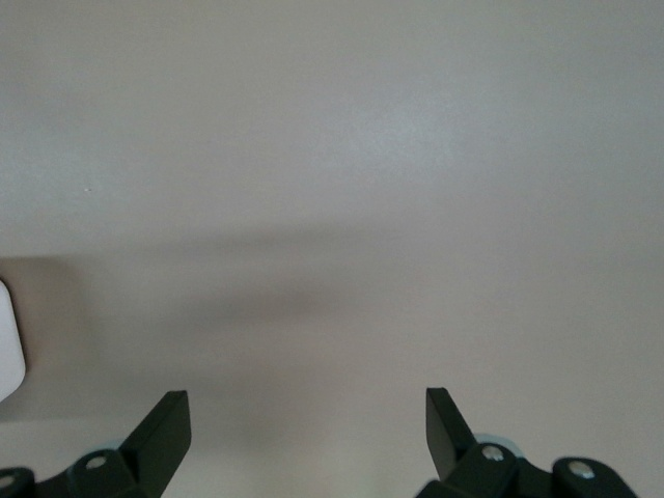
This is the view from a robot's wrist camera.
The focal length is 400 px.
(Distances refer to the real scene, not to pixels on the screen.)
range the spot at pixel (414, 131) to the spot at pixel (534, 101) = 163 mm
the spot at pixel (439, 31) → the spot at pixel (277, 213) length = 319 mm
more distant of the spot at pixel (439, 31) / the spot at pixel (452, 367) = the spot at pixel (452, 367)
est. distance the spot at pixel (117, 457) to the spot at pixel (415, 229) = 495 mm
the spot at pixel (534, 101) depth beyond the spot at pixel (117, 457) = 423 mm
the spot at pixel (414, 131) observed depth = 538 mm
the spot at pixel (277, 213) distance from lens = 561 mm
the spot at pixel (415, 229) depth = 562 mm
